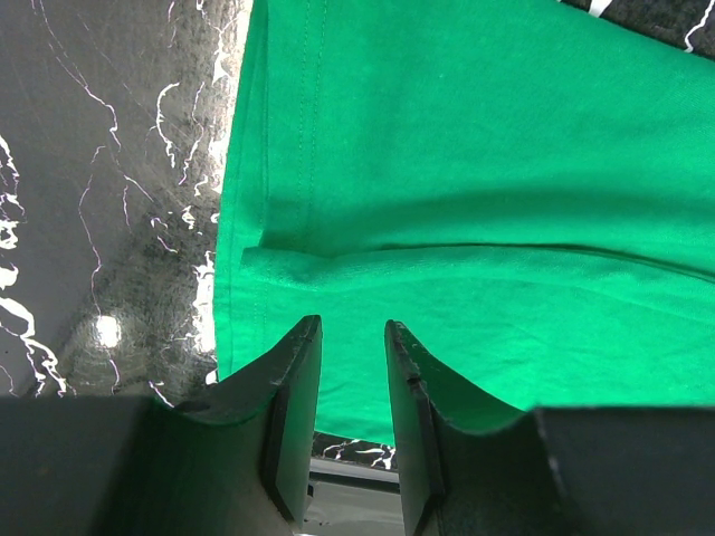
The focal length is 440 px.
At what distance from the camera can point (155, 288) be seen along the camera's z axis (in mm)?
257

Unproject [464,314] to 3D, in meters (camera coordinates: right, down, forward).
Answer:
(0.063, 0.025, 0.261)

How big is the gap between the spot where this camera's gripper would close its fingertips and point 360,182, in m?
0.081

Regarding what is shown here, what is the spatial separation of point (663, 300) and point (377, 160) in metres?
0.179

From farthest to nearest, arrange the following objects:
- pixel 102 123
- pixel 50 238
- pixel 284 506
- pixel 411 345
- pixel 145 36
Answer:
pixel 50 238
pixel 102 123
pixel 145 36
pixel 411 345
pixel 284 506

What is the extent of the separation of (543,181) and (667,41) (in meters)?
0.068

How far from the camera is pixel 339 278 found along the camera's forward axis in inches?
7.66

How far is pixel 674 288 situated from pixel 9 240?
36.3cm

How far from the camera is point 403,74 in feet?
0.564

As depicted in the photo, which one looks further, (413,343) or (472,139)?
(472,139)

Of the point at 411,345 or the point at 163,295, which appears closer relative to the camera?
the point at 411,345

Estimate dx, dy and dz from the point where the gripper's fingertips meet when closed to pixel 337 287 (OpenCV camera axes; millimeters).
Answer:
(-8, -12, 48)

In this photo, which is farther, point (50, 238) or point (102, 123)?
point (50, 238)

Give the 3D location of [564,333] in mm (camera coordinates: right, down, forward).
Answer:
(127, 38, 269)

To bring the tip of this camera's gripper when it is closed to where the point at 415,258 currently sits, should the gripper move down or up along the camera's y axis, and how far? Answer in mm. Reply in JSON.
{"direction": "up", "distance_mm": 26}

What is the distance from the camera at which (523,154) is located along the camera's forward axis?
19.1 centimetres

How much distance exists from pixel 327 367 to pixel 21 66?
224 mm

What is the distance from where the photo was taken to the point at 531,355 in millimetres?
282

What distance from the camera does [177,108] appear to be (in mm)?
189

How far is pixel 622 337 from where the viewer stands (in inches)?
10.66

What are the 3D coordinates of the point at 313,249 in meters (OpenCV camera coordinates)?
(-0.023, -0.011, 0.216)

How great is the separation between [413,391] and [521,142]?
0.472 ft

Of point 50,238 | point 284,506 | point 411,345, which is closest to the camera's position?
point 284,506

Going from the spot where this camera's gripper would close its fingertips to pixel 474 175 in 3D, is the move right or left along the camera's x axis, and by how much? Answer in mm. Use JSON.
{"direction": "right", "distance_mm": 54}

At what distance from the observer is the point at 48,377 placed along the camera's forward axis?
31.5 cm

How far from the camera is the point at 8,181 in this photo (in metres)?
0.213

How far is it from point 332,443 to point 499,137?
0.282 meters
